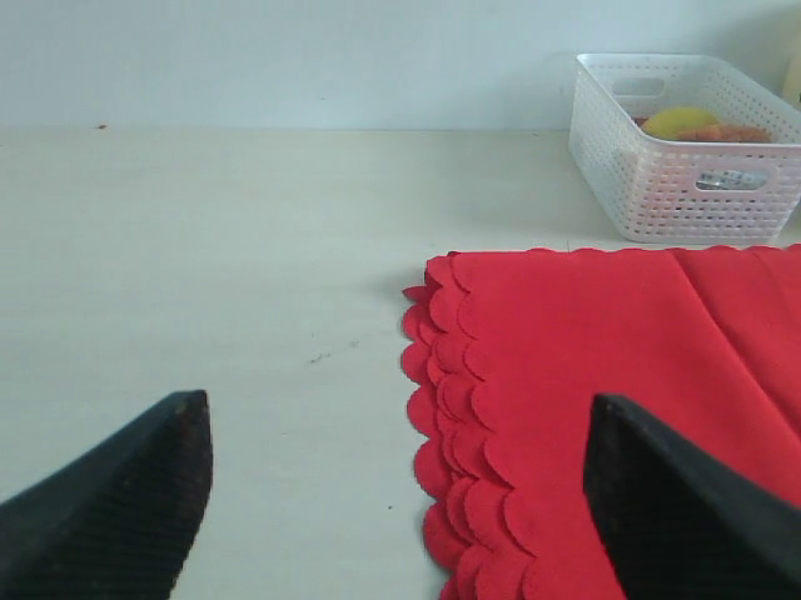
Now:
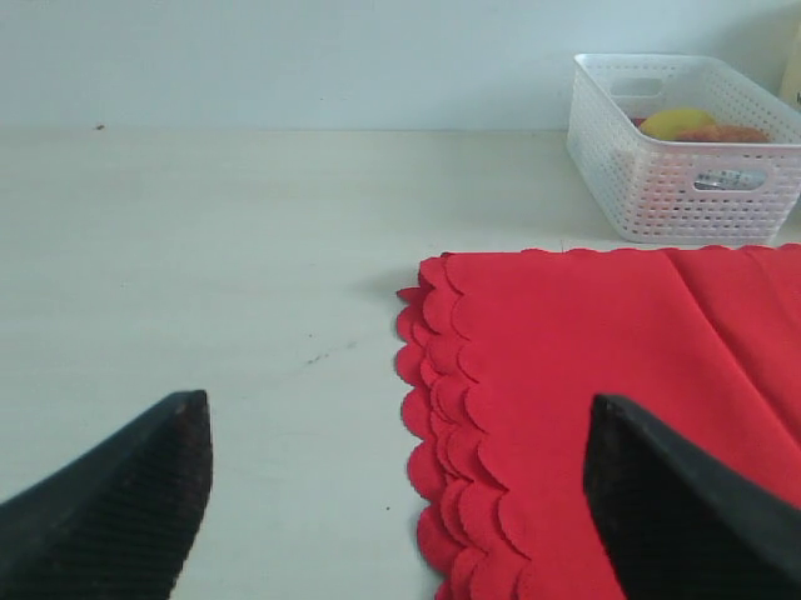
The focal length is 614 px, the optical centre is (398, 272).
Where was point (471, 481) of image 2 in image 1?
[476, 479]
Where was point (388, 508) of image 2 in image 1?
[394, 506]
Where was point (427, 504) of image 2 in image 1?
[433, 502]
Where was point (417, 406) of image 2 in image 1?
[423, 405]
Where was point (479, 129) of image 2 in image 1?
[482, 129]
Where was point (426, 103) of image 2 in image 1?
[428, 102]
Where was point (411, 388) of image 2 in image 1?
[417, 386]
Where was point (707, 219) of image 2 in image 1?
[709, 219]
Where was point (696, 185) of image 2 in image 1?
[698, 185]
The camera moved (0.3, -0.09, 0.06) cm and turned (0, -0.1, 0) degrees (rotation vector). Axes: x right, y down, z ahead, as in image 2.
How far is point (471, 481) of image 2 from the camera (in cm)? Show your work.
In image 1: (476, 479)
Lens distortion: small
Corrected for the turn = (476, 479) rotated by (0, 0.1, 0) degrees = (477, 479)
Shift in x = 477 - 471 = 6 px, too small to triangulate
Depth by eye ≈ 29.3 cm
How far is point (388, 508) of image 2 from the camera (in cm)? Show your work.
In image 1: (394, 506)
Lens distortion: small
Corrected for the turn = (394, 506) rotated by (0, 0.1, 0) degrees = (395, 506)
Shift in x = 395 - 388 = 7 px, too small to triangulate
Depth by eye ≈ 28.7 cm
